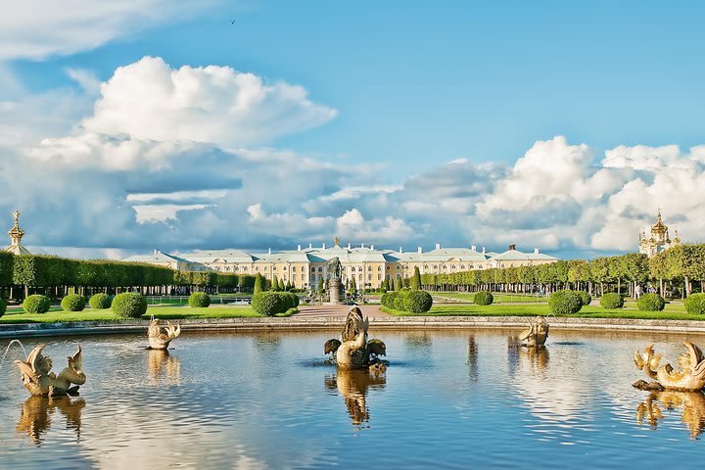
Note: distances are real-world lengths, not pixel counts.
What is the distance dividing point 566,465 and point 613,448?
1286mm

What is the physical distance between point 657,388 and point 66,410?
1210 centimetres

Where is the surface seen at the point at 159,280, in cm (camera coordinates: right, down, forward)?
(-2150, 506, 7875)

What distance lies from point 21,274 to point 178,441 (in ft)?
146

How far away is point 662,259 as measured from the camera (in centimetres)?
5506

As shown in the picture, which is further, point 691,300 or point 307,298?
point 307,298

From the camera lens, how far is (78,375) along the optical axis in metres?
15.0

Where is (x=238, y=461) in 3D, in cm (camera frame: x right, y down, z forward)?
(-160, 318, 995)

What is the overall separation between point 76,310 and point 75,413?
27922 mm

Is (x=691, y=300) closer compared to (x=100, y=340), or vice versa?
(x=100, y=340)

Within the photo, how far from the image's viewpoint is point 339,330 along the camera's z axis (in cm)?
3025

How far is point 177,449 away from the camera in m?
10.6

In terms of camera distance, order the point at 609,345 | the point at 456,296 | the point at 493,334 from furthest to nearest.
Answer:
the point at 456,296
the point at 493,334
the point at 609,345

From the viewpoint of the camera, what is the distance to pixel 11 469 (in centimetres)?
975

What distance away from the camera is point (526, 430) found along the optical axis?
38.2 ft

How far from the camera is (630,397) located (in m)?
14.4

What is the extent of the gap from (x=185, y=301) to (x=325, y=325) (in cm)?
3354

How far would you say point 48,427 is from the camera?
12.2 m

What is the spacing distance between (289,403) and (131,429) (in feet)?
10.4

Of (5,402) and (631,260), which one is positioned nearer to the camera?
(5,402)

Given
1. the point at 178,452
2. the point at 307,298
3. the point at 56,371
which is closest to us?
the point at 178,452

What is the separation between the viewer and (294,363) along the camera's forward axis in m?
19.5

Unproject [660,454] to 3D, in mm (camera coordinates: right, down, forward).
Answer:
(4517, 3224, 10391)
